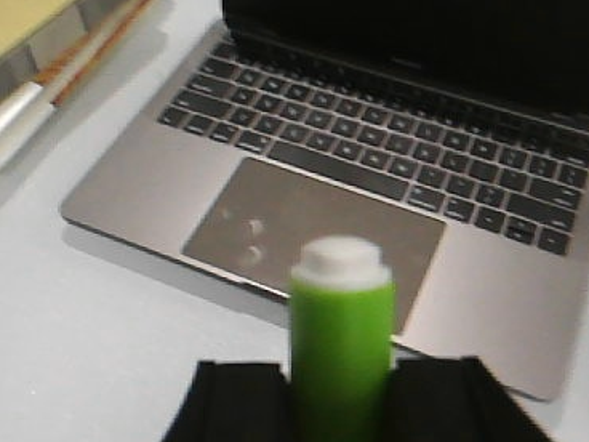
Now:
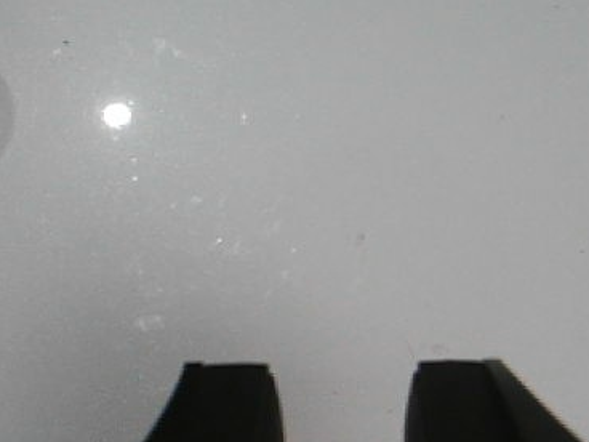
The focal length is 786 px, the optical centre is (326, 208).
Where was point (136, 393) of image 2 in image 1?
out of view
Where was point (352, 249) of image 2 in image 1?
out of view
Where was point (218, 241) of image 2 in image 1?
out of view
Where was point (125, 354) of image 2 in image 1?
out of view
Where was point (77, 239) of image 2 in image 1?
out of view
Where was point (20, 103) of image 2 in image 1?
out of view
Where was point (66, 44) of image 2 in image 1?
out of view
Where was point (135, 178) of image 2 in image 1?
out of view
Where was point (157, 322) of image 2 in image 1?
out of view
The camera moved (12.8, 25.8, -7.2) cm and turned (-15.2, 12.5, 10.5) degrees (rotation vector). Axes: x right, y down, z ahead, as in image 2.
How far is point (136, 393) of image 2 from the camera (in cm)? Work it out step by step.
Match in image 1: out of view, so can't triangulate
Estimated depth ≈ 33.6 cm
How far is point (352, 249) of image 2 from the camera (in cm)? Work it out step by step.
Match in image 1: out of view, so can't triangulate
Estimated depth ≈ 37.4 cm
